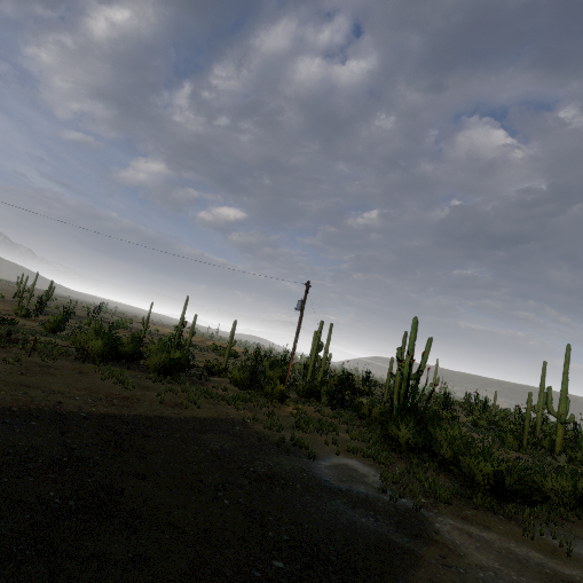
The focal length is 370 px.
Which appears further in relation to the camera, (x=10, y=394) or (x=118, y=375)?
(x=118, y=375)

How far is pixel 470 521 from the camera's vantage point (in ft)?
37.6

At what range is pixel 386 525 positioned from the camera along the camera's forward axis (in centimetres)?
925

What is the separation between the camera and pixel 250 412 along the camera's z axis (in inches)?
738

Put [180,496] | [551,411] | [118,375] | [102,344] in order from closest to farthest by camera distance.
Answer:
[180,496] → [118,375] → [102,344] → [551,411]

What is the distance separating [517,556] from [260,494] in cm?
666

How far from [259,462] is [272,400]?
1160cm

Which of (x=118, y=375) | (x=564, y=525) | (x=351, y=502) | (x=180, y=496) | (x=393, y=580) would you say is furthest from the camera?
(x=118, y=375)

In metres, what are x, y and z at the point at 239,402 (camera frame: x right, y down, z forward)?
(-2.76, 5.86, 19.37)

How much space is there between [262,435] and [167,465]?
644cm

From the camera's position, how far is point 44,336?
1291 inches

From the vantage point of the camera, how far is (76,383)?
14744mm

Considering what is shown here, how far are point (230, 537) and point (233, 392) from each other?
16677mm

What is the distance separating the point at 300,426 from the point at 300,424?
70 centimetres

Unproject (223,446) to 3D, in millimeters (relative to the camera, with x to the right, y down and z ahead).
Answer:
(-2169, 4896, 11677)

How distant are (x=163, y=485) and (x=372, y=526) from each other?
495cm

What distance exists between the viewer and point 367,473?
13.6 m

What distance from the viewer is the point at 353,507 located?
32.1 feet

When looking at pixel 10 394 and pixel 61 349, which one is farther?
pixel 61 349

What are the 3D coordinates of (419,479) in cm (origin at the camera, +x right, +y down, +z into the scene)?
(470, 697, 1426)

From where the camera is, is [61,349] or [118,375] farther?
[61,349]

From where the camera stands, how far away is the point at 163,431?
1153 centimetres

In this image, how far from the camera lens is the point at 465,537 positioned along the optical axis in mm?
10068
